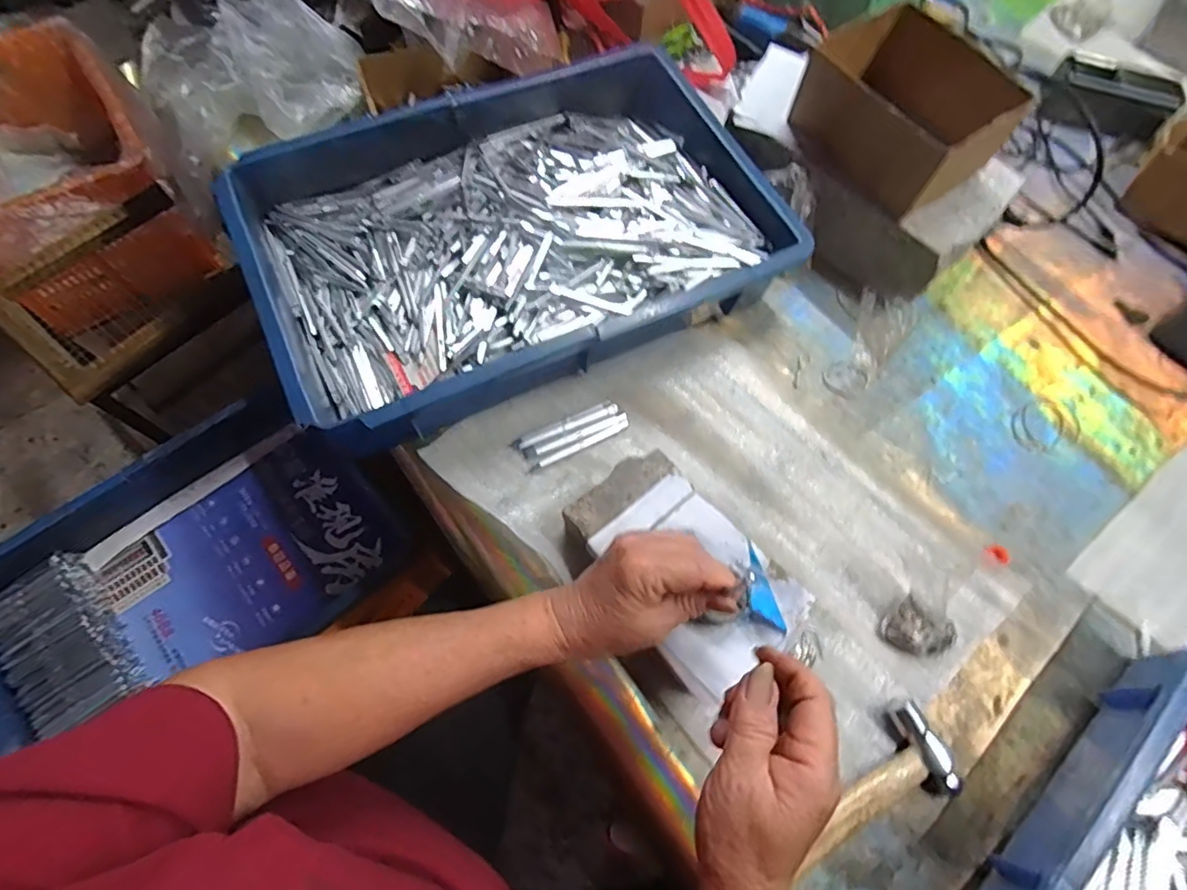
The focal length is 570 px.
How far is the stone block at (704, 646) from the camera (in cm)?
41.0
